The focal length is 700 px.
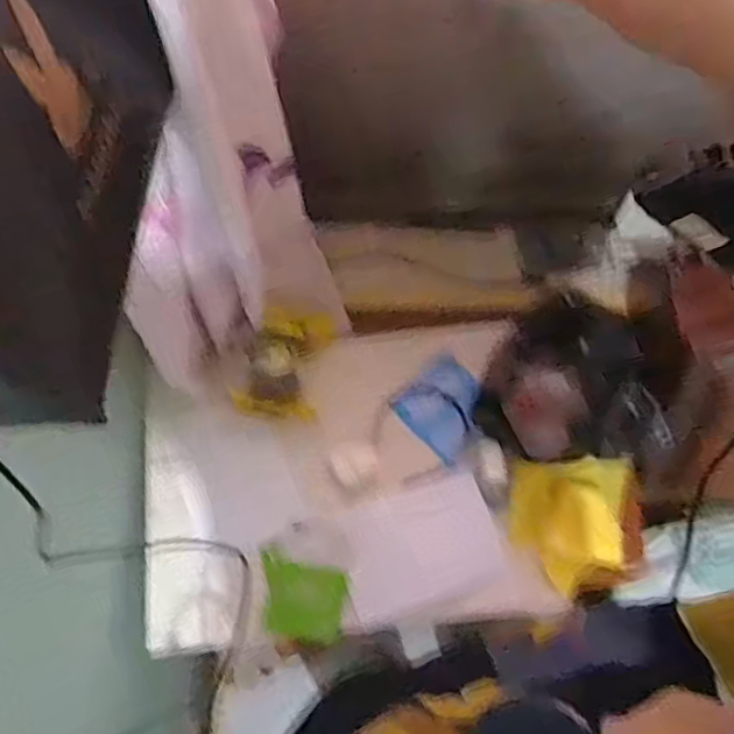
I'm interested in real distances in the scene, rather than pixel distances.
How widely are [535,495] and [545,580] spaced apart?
110mm

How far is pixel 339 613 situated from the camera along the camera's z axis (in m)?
0.92

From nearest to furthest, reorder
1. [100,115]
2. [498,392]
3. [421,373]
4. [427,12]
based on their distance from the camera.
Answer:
[100,115] < [427,12] < [498,392] < [421,373]

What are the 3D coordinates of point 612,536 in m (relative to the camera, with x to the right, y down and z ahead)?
(0.331, 0.229, 0.949)

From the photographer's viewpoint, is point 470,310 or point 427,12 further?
point 470,310

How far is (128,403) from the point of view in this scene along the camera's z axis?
3.117 ft

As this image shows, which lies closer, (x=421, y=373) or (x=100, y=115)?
(x=100, y=115)

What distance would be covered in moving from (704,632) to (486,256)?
0.80 metres

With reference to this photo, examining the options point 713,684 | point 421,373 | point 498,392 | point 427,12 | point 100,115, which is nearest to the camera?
point 713,684

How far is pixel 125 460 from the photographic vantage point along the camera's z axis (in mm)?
937

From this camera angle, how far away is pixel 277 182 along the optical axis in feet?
2.78

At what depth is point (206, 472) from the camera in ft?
3.23

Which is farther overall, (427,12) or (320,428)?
(320,428)

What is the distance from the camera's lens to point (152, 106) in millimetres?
561

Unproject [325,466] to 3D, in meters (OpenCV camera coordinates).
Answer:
(-0.057, 0.138, 0.975)

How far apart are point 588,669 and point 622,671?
0.084 ft

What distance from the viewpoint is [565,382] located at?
2.869ft

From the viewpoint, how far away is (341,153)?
1028 mm

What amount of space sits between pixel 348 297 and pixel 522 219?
28.5cm

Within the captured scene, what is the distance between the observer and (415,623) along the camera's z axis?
91.0 centimetres

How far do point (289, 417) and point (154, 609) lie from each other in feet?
1.01

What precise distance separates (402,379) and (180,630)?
45.8cm

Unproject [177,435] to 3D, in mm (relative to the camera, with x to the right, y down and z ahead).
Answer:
(-268, 96, 995)
